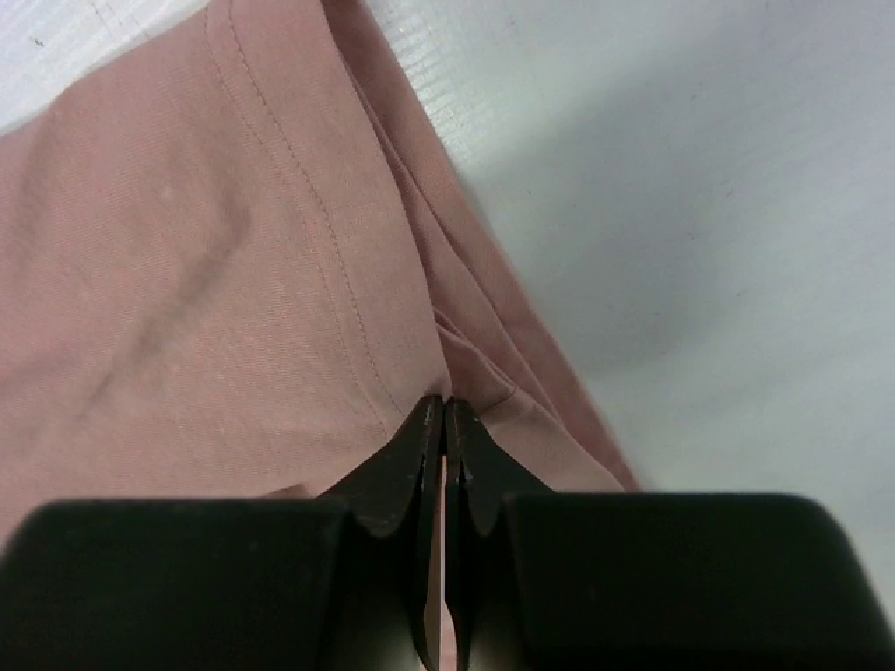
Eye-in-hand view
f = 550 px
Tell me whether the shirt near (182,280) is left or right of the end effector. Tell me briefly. Left, judging by the image.
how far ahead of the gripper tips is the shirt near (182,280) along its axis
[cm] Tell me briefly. 2.3 cm ahead.
